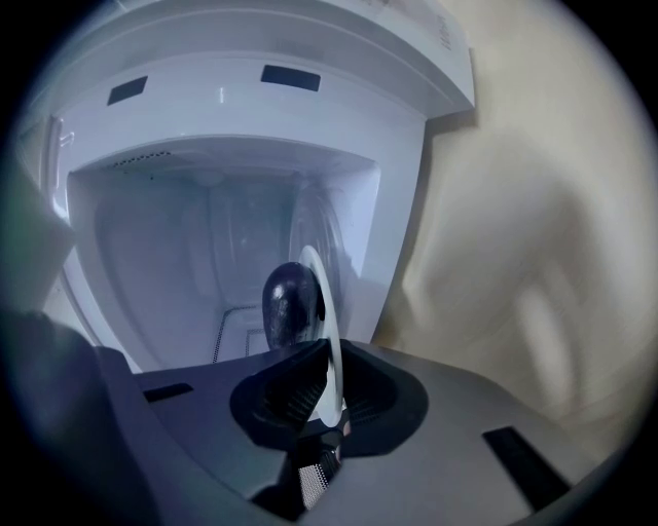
<question>From the camera, how far is the white plate at (334, 354)? Use inches.</question>
<answer>The white plate at (334, 354) sits about 3.7 inches away.</answer>
<question>Compare the depth of the surface at (348, 283) and the surface at (223, 247). Which is farther?</question>
<answer>That's the surface at (223, 247).</answer>
<question>Between the surface at (390, 190) and the surface at (417, 348), which is further from where the shot was taken?</question>
<answer>The surface at (417, 348) is more distant.</answer>
<question>Is the surface at (401, 144) more distant from the camera than 1 inch? Answer yes or no.</question>
<answer>yes</answer>
<question>depth from camera for the surface at (418, 139)
Use inches.</question>
<answer>Around 2.8 inches.</answer>
<question>Guess how far the surface at (373, 284) is from the lens. Use inches.</question>
<answer>4.3 inches or so.</answer>
